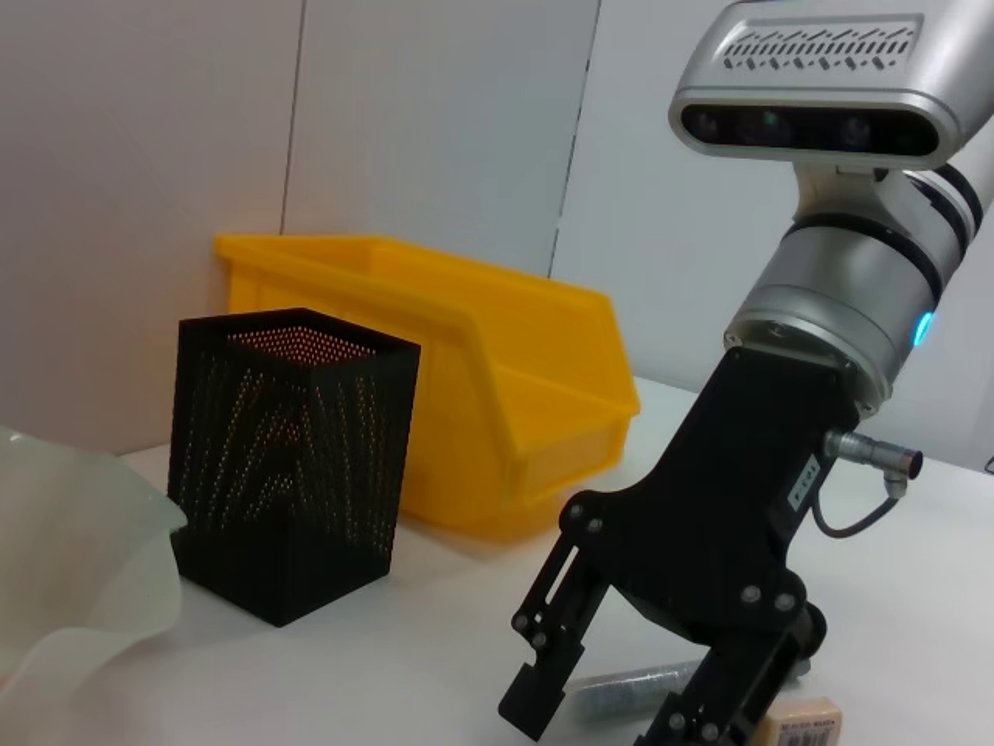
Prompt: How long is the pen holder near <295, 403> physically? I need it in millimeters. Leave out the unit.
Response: 144

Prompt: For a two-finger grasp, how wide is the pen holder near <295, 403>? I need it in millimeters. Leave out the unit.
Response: 97

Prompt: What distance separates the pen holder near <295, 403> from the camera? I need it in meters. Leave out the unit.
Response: 0.353

